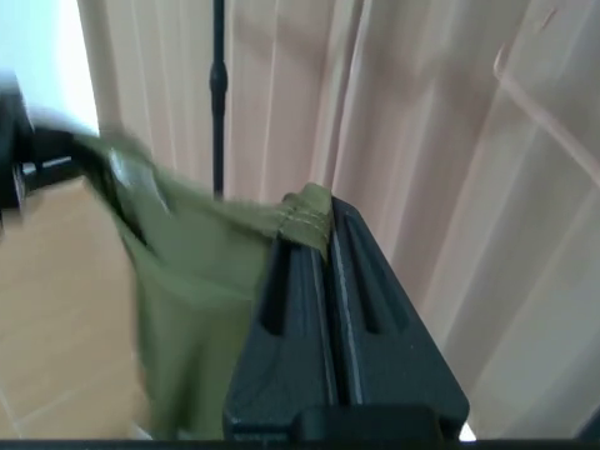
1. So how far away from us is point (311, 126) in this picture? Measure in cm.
92 cm
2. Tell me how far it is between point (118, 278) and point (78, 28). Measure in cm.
82 cm
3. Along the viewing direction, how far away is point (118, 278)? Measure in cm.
132 cm
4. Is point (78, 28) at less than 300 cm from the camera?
yes
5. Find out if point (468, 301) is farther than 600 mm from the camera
yes
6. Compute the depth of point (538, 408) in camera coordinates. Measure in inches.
35 in
